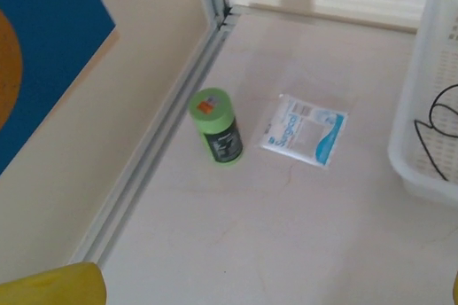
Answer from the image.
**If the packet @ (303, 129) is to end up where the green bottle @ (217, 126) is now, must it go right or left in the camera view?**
left

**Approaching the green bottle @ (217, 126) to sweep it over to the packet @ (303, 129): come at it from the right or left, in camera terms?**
left

